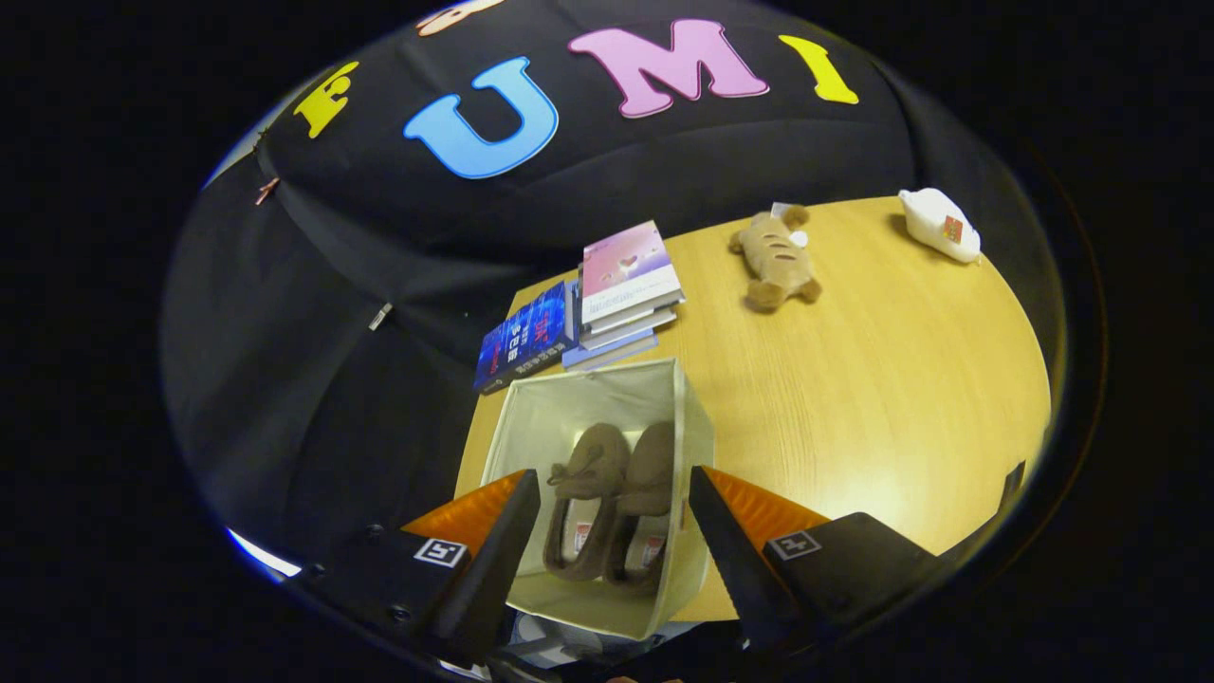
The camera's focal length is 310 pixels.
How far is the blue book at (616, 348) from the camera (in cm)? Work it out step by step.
True size ≈ 16.7 cm
Edges: (562, 363), (657, 338)
Apparent size = √((657 − 562)² + (363 − 338)²) = 98 px
Depth = focal length × true size / apparent size = 310 × 16.7 / 98 = 52.8 cm
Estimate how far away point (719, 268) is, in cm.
55.5
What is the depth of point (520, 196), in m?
0.603
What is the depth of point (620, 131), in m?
0.473
